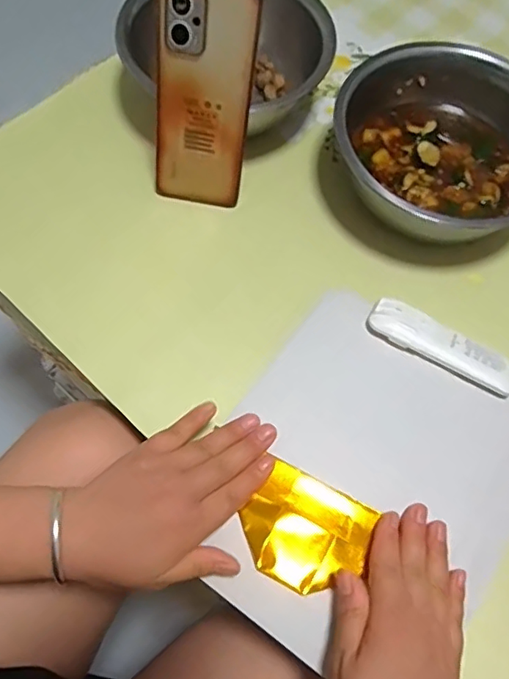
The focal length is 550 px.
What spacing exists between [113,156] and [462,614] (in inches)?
19.15

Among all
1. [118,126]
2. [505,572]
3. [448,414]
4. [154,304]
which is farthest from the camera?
[118,126]

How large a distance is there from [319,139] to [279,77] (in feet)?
0.267

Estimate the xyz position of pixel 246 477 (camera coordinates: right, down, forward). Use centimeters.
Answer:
(-0.6, 10.0, 38.3)

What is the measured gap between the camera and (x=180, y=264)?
1.665ft

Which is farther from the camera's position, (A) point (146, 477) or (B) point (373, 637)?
(A) point (146, 477)

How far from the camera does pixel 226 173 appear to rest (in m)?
0.505

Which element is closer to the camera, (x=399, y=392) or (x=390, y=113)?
(x=399, y=392)

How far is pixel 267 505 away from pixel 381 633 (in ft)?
0.375

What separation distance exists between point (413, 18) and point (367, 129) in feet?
0.670

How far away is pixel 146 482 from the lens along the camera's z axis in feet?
1.140

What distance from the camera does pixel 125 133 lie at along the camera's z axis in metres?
0.553

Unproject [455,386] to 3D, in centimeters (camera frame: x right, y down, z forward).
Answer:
(16.1, 3.9, 44.3)

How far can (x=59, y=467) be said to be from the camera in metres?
0.437

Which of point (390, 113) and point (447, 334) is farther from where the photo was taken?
point (390, 113)

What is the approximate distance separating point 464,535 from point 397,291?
8.50 inches

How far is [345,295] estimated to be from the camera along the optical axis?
468mm

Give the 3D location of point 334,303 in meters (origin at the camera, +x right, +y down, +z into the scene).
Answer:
(0.066, -0.028, 0.465)

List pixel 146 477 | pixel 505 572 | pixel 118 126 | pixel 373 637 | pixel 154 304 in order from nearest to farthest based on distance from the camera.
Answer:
pixel 373 637 → pixel 146 477 → pixel 505 572 → pixel 154 304 → pixel 118 126

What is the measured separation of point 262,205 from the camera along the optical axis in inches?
20.90

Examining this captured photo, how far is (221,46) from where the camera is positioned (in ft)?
1.481

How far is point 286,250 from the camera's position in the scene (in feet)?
1.670

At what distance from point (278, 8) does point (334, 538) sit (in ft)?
1.593
